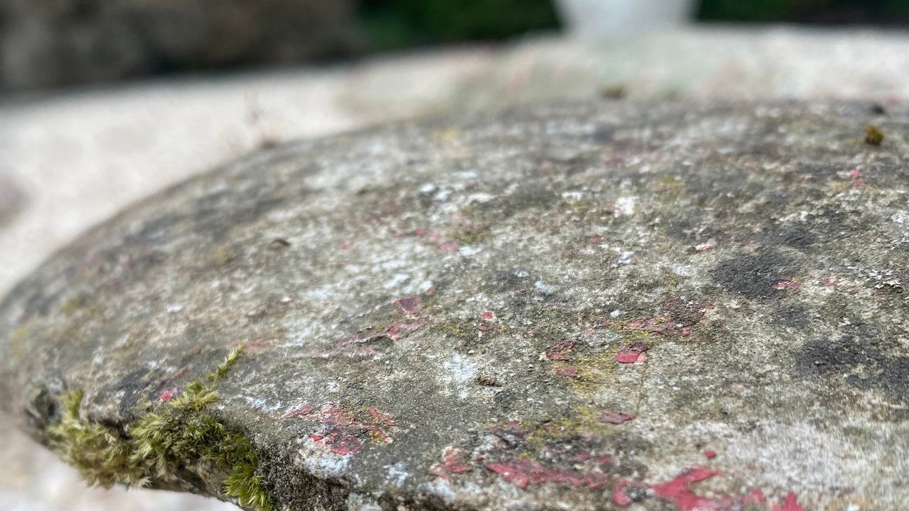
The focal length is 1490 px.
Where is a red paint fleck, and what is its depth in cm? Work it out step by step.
Position in the image: (544, 475)
Edges: (487, 468), (606, 481)
Apparent span = sqrt((606 - 487)**2 + (481 - 468)**2) = 120 px
True span ~ 2.7 cm
Depth = focal length * true span / apparent span = 1490 * 2.7 / 120 = 33.5 cm
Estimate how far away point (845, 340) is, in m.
0.36
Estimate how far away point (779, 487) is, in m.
0.32
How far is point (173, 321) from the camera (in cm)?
41.3
